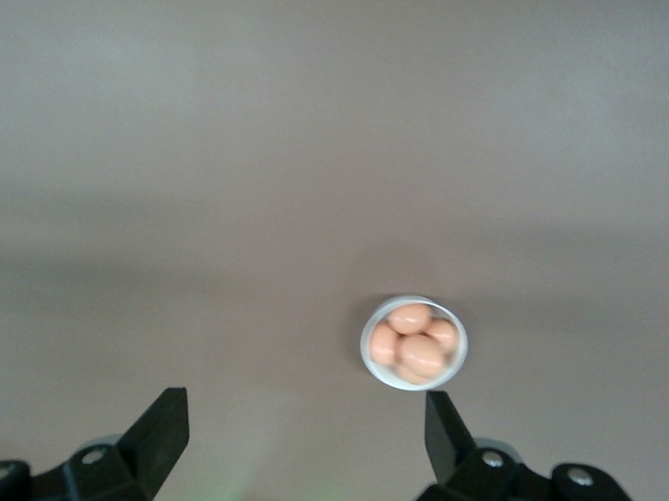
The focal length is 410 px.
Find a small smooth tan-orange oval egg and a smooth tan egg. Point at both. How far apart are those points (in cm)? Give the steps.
Small smooth tan-orange oval egg: pixel (408, 318), depth ≈ 46.6 cm
Smooth tan egg: pixel (446, 334), depth ≈ 47.7 cm
Offset in the image plane ≈ 5.2 cm
Depth offset = 47.7 - 46.6 = 1.1 cm
Distance = √(offset in the image plane² + depth offset²) = √(5.2² + 1.1²) = 5.3 cm
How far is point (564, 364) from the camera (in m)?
0.52
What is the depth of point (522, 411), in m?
0.55
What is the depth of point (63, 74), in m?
0.45
